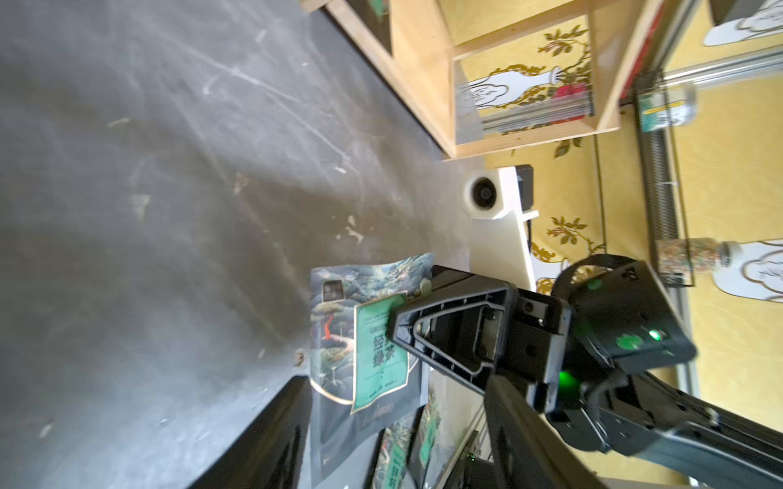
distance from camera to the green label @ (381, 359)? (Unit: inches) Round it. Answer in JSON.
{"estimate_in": 6}
